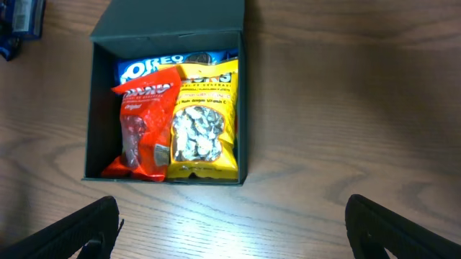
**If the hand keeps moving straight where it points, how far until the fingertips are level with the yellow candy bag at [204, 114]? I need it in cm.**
20.4 cm

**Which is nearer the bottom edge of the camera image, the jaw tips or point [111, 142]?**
the jaw tips

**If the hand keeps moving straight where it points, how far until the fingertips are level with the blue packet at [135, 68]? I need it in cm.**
26.2 cm

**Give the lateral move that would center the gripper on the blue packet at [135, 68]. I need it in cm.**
13.4 cm left

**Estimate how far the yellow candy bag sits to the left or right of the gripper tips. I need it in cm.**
3.2 cm left

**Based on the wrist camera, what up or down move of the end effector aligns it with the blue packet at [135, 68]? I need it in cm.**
1.1 cm up

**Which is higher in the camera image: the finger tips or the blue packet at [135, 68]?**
the blue packet at [135, 68]

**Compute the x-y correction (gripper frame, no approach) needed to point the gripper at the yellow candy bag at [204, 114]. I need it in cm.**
3.2 cm left and 3.5 cm down

